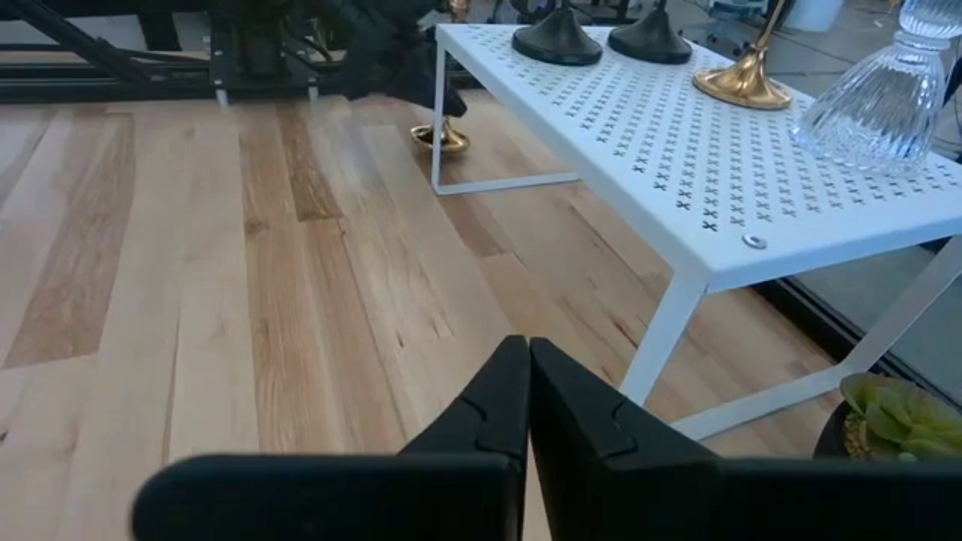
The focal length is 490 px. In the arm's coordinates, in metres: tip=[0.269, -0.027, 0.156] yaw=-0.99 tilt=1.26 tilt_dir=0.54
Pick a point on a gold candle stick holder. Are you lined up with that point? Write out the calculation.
Gold candle stick holder: at (740, 84)
Spot straight below the gripper: below the image
Offset right in the image ≈ 0.162 m
Offset up in the image ≈ 0.258 m
Image right, in the arm's axes = (cos(yaw), sin(yaw)) = (cos(-0.99), sin(-0.99)) = (0.549, -0.836)
Image up, in the arm's axes = (-sin(yaw), cos(yaw)) = (0.836, 0.549)
Move = offset right · image right + offset up · image up = 0.162 · (0.549, -0.836) + 0.258 · (0.836, 0.549) = (0.305, 0.006) m
New position = tip + move = (0.269, -0.027) + (0.305, 0.006) = (0.574, -0.021) m
Length of the move = √(0.305² + 0.006²) = 0.305 m
Lined up (within 0.02 m)? 0.305 ≥ 0.02, so no
